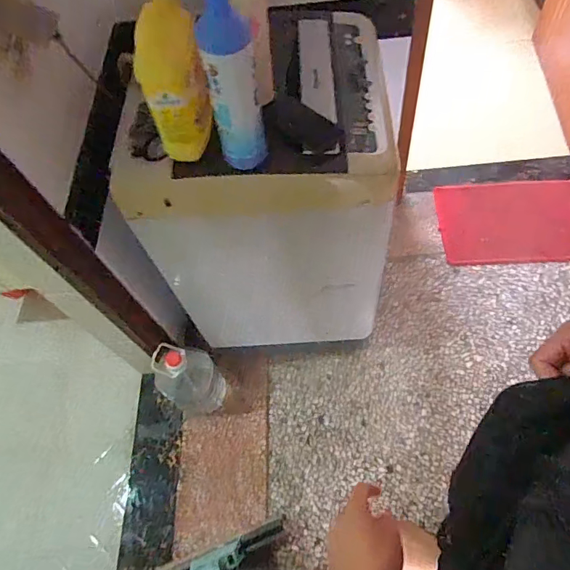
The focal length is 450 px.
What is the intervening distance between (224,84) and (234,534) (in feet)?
3.921

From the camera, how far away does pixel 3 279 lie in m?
1.309

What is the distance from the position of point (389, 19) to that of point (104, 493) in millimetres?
1648

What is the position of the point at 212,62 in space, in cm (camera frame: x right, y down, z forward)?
(-9.7, -30.2, 61.7)

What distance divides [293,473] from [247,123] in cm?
104.6

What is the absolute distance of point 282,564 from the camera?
122.2 centimetres

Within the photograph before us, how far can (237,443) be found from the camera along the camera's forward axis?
141.4 cm

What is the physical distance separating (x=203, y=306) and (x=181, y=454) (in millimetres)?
522

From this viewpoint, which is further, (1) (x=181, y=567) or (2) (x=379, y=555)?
(1) (x=181, y=567)

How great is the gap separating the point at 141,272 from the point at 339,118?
58.3 cm

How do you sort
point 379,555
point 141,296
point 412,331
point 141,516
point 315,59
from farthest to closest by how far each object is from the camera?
point 412,331, point 141,516, point 141,296, point 315,59, point 379,555

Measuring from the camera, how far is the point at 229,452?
1.407 m

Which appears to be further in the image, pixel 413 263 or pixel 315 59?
pixel 413 263

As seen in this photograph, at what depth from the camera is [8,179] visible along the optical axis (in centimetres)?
74.5

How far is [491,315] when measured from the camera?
1525 millimetres

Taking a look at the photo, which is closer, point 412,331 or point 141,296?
point 141,296

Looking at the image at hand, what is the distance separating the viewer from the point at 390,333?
153.8cm

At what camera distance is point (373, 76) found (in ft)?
3.026

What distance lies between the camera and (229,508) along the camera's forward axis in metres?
1.339

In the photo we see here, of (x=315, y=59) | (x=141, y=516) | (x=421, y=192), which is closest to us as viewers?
(x=315, y=59)

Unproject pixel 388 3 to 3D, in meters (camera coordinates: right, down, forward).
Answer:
(0.263, -0.713, 1.122)

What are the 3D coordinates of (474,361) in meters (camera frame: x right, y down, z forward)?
(0.632, 0.256, 1.447)

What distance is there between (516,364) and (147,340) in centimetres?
115.7
